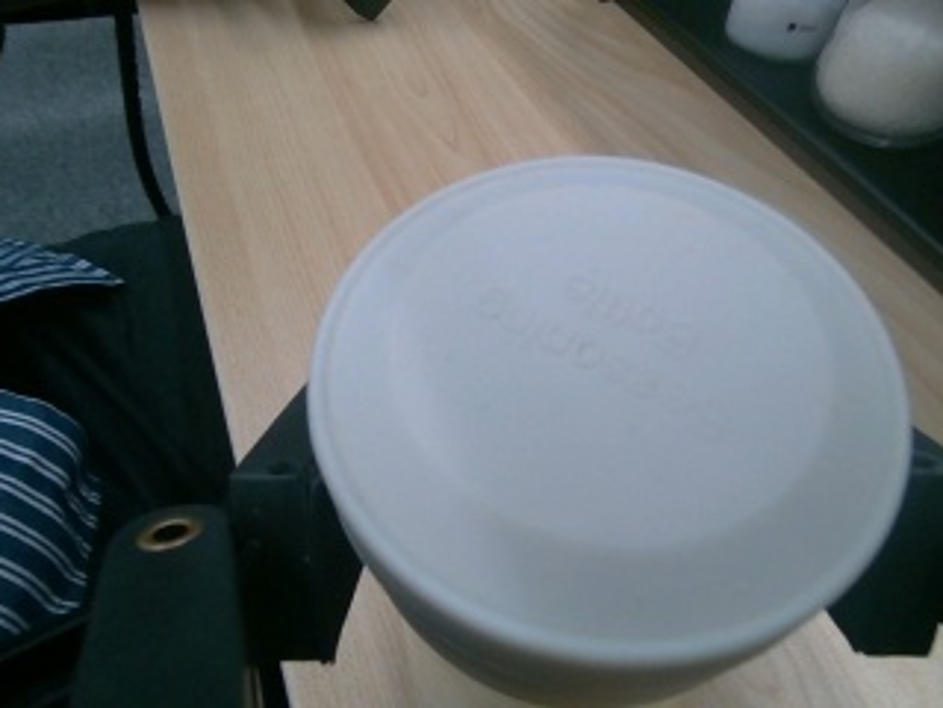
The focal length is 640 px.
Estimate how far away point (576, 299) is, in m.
0.072
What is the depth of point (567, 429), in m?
0.064
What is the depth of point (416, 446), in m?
0.063
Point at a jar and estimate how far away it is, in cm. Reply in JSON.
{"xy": [912, 51], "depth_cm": 25.2}
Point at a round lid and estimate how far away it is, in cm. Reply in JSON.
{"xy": [611, 408], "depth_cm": 6.5}
